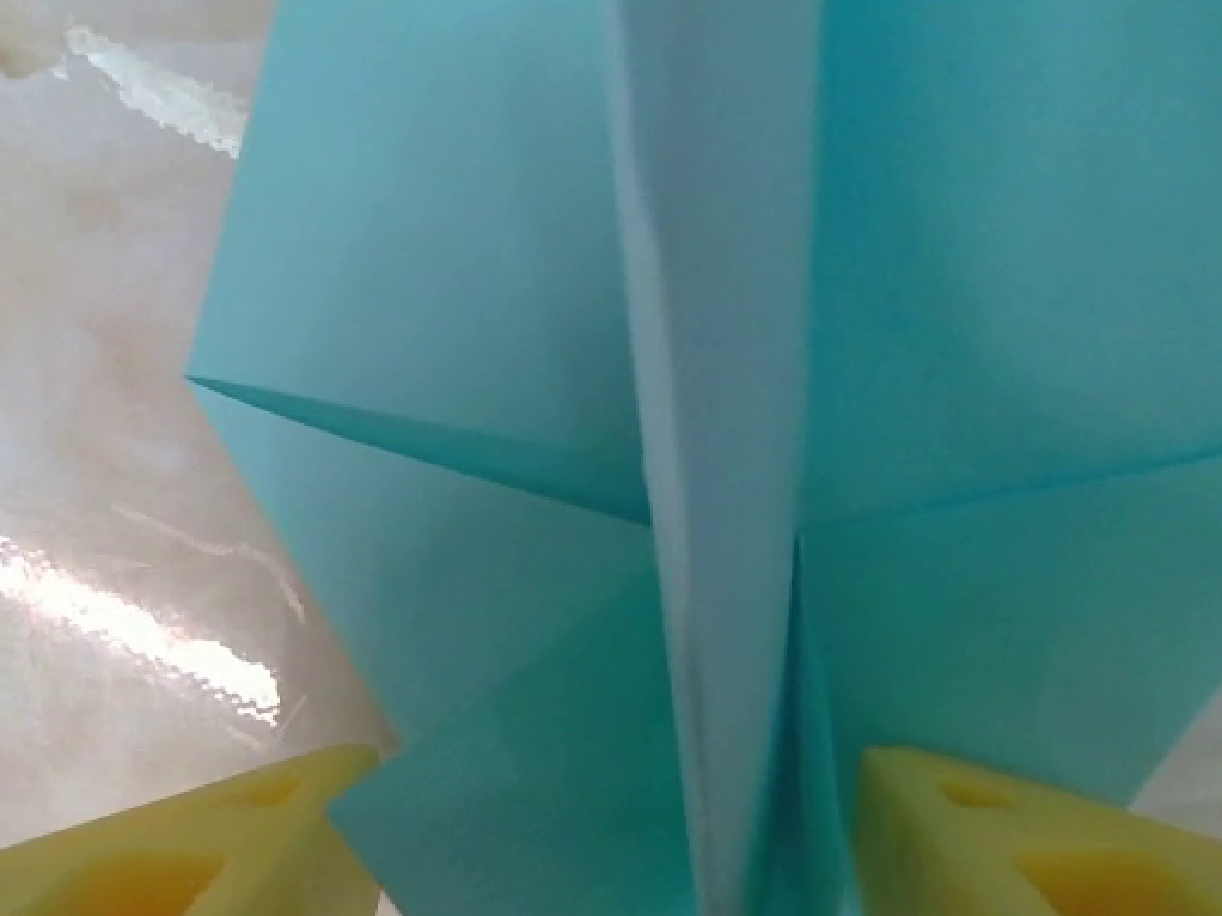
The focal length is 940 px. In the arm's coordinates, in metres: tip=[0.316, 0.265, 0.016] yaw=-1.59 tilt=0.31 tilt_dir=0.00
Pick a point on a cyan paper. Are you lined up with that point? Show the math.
Cyan paper: at (448, 331)
Where the gripper would land: (621, 791)
Offset right in the image ≈ -0.017 m
Offset up in the image ≈ 0.046 m
Image right, in the arm's axes = (cos(yaw), sin(yaw)) = (cos(-1.59), sin(-1.59)) = (-0.019, -1.000)
Image up, in the arm's axes = (-sin(yaw), cos(yaw)) = (1.000, -0.019)
Move = offset right * image right + offset up * image up = -0.017 * (-0.019, -1.000) + 0.046 * (1.000, -0.019) = (0.046, 0.016) m
Target = tip + move = (0.316, 0.265) + (0.046, 0.016) = (0.362, 0.281) m
Length of the move = sqrt(0.046^2 + 0.016^2) = 0.049 m
Lined up (within 0.02 m)? 0.049 >= 0.02, so no
